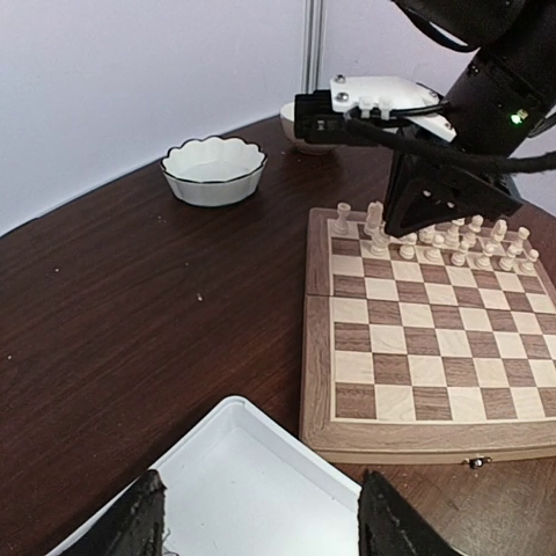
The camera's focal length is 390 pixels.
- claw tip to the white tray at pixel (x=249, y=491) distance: 17.4 centimetres.
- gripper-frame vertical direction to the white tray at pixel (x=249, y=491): Down.
